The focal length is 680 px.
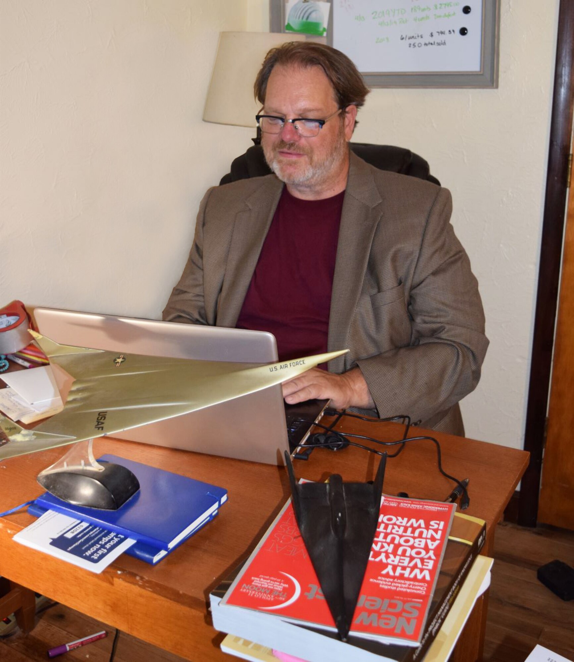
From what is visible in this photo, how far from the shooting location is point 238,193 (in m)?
1.83

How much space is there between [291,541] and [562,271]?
4.99 ft

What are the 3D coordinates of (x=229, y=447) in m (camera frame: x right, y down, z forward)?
(-0.09, 0.19, 1.08)

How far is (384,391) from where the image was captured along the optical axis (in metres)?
1.38

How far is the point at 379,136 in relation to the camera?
2264 millimetres

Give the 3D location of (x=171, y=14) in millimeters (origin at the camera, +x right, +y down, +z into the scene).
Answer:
(-334, -914, 1957)

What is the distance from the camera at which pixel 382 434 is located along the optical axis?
3.97ft

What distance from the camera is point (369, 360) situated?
1.43 metres

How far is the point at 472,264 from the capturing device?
2.21m

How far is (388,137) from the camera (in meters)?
2.25

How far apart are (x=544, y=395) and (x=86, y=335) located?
5.22ft

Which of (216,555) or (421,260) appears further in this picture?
(421,260)

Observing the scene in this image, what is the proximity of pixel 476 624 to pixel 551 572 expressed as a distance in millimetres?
1043

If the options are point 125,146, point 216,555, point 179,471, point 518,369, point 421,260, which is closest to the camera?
point 216,555

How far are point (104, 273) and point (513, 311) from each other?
4.16 ft

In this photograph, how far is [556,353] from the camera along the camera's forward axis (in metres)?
2.10

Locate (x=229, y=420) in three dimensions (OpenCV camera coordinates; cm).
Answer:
(-9, 14, 103)

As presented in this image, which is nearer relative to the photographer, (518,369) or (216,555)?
(216,555)

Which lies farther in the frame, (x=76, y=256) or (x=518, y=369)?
(x=518, y=369)

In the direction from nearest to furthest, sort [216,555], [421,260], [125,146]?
[216,555], [421,260], [125,146]

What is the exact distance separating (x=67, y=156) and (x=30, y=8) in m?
0.34

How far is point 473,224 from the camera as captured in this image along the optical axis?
2172 mm

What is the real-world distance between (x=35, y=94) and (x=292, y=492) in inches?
47.6
